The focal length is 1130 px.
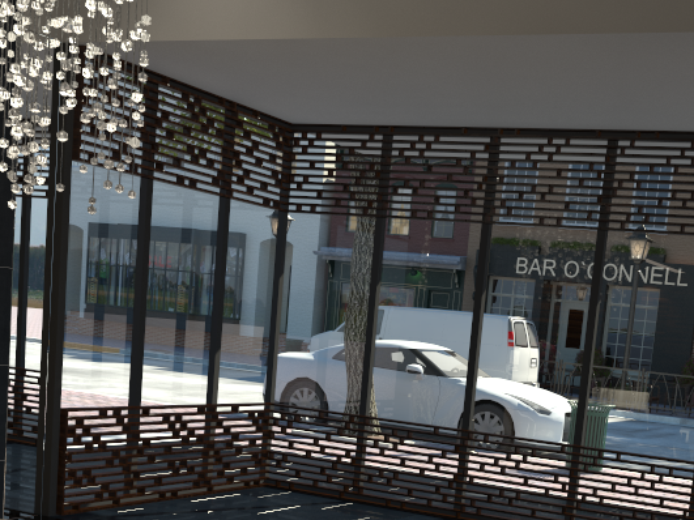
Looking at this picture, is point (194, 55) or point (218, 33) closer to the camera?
point (218, 33)

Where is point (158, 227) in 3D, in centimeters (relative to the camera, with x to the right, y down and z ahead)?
(-124, -19, 792)

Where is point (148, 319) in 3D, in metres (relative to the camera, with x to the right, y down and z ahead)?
(-1.33, 0.41, 7.84)

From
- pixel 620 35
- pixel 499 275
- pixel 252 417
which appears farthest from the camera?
pixel 252 417

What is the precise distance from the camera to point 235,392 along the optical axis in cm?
871

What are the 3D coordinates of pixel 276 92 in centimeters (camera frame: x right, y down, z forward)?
(-44, -106, 788)

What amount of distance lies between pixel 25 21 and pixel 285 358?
394cm

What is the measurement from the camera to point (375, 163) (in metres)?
8.64

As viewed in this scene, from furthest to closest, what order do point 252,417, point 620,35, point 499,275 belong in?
point 252,417
point 499,275
point 620,35

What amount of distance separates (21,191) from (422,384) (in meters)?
3.08

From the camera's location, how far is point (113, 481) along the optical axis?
7.42 m

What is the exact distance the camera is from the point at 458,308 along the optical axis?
827 cm

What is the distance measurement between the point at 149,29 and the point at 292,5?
94 centimetres

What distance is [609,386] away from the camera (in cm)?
763

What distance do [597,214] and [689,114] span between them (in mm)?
1073

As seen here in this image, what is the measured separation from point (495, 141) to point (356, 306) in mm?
1612

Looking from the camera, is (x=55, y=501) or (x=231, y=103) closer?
(x=55, y=501)

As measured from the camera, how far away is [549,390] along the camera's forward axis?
7.85 meters

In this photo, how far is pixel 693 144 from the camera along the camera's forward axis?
7448 mm

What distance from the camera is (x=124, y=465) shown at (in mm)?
7501

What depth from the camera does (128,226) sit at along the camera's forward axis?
7669mm

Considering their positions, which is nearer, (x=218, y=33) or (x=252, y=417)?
(x=218, y=33)

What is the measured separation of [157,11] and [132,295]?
1.85m
